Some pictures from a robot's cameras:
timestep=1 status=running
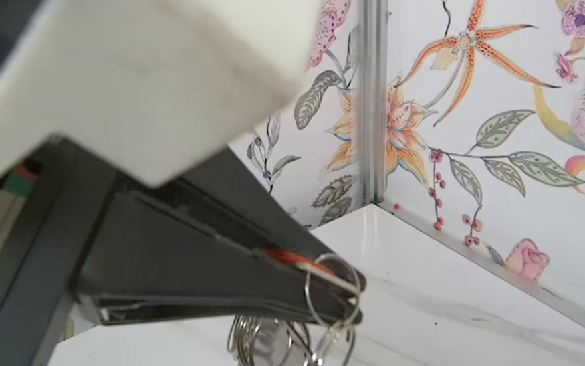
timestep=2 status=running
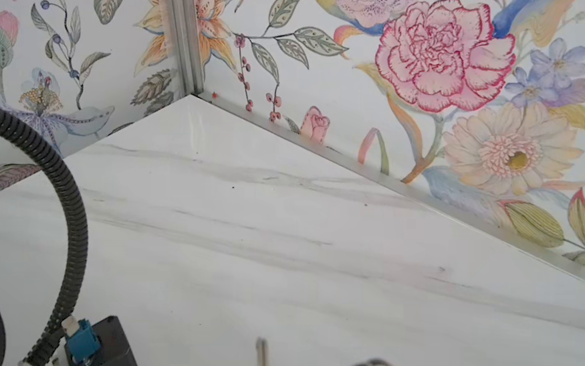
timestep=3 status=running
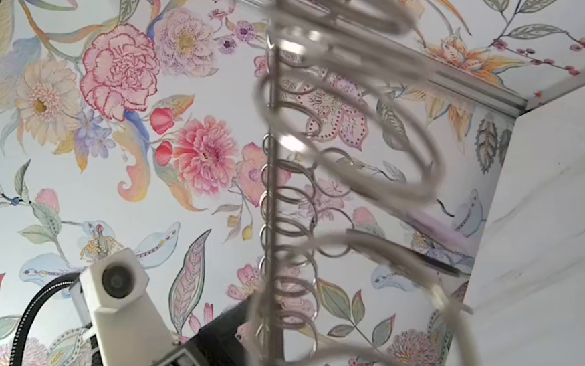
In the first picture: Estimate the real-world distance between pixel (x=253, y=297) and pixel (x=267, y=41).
8.6 centimeters

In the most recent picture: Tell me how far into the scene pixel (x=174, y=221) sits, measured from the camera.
77.1 centimeters

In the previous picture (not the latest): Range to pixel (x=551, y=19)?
45.0 centimeters

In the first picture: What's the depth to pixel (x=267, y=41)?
3.6 centimeters

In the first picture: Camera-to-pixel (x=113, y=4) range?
3.2 centimeters

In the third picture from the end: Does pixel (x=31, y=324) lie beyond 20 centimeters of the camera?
No

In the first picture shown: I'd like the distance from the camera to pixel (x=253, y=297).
11.3 centimeters

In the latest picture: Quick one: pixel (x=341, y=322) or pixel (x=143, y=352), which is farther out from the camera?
Pixel (x=341, y=322)

